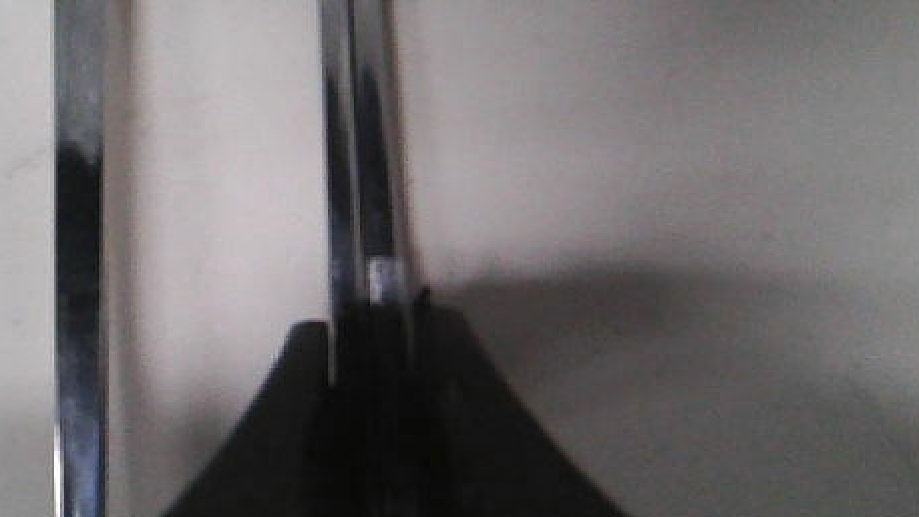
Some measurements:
how far do my fingers have to go to hit the fork handle at 81,147, each way
Roughly is fine. Reply in plain English.
Answer:
It's 4 cm left, 2 cm up and 3 cm forward.
In the wrist view, how should the gripper be shifted to sit in line with the chopsticks at 350,5? Roughly is fine. Reply in plain English.
Answer:
The move is 0 cm left and 4 cm up.
Distance from the jaw tips to the chopsticks at 350,5 along the approach axis? Roughly is fine. Reply in plain English.
Answer:
The chopsticks at 350,5: 3 cm.
